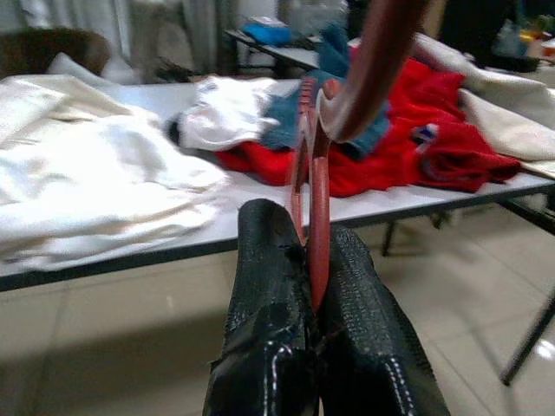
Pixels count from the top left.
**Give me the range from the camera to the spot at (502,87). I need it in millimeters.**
583mm

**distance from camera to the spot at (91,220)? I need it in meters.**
0.28m

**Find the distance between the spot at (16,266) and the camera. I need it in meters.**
0.27m

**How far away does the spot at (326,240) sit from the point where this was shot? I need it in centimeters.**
7cm

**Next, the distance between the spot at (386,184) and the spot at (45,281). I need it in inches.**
14in

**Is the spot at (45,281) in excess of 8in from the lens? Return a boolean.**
true

